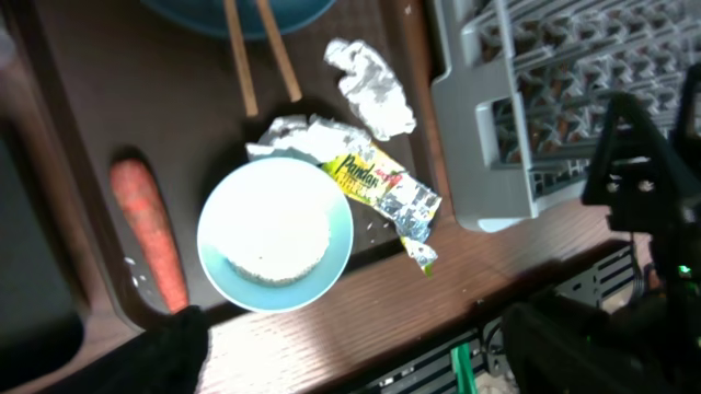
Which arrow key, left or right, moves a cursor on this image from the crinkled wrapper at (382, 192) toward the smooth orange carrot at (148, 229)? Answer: left
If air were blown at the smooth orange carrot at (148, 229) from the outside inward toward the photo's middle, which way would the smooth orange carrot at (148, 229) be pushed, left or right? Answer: right
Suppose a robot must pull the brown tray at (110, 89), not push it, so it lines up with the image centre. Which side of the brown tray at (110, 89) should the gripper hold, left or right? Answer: right
